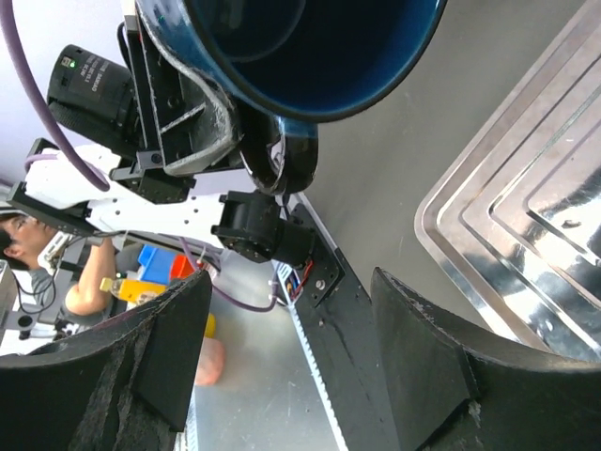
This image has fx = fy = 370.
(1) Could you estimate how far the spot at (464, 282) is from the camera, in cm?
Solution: 33.5 cm.
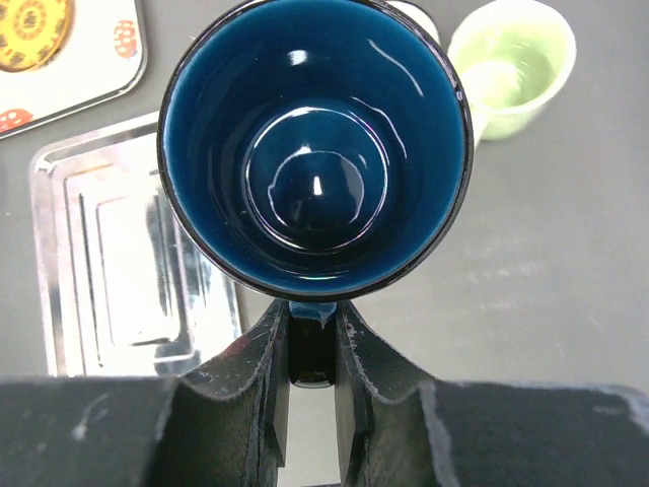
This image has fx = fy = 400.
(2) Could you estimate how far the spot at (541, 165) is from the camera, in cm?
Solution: 36.9 cm.
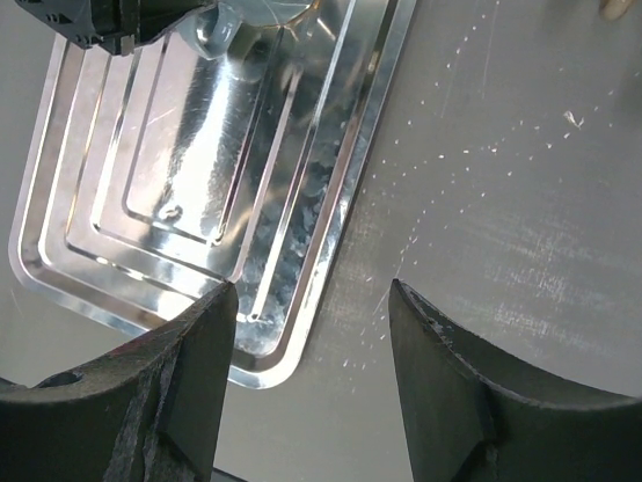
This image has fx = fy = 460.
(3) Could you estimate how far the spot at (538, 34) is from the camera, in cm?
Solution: 27.9 cm.
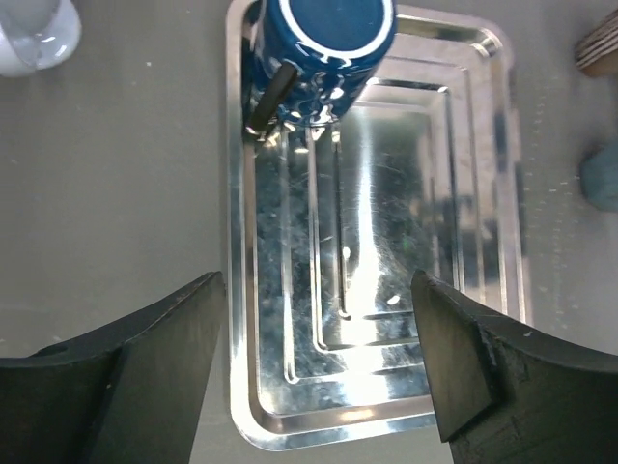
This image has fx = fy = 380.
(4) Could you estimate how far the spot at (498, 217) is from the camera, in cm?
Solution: 33.8 cm.
